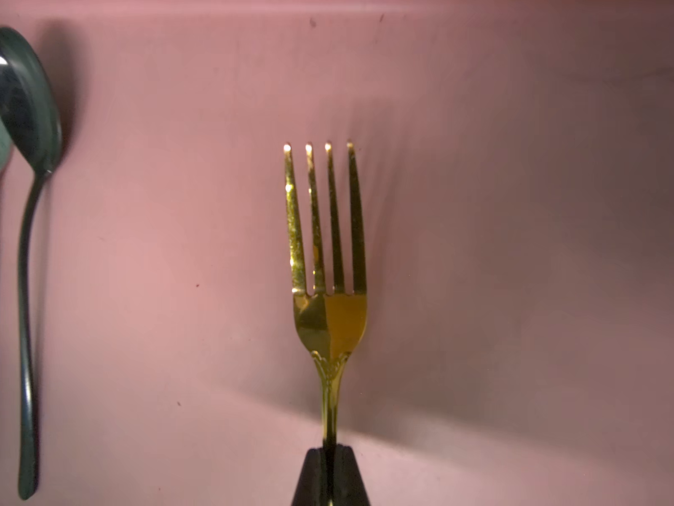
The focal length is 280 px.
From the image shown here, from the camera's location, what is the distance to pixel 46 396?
0.137 metres

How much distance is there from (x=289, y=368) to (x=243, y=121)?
87 millimetres

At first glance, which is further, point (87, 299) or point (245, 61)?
point (87, 299)

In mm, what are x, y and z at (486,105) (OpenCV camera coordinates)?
(43, -40, 84)

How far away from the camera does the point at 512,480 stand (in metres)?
0.109

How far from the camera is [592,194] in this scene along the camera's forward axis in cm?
8.6

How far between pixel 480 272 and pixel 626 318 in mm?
45

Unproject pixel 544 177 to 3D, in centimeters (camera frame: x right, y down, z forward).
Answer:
(6.1, -2.1, 8.7)

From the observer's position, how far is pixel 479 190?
8.9 cm

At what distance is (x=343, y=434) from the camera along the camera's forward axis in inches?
4.53

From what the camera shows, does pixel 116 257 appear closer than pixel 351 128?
No

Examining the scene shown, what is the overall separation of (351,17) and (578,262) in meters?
0.097

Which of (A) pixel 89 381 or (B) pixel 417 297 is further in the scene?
(A) pixel 89 381

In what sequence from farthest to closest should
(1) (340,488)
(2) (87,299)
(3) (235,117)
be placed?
(2) (87,299) > (3) (235,117) > (1) (340,488)

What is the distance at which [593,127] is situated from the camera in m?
0.082

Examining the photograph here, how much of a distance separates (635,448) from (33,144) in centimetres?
24.3

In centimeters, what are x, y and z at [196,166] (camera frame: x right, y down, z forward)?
(-5.0, -2.9, 9.9)

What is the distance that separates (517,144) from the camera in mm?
86

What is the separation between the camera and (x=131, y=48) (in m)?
0.093

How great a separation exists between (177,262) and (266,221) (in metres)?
0.041

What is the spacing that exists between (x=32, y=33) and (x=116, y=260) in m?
0.081

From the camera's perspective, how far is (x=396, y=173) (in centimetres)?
9.1

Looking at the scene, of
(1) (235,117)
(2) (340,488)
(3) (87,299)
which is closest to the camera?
(2) (340,488)
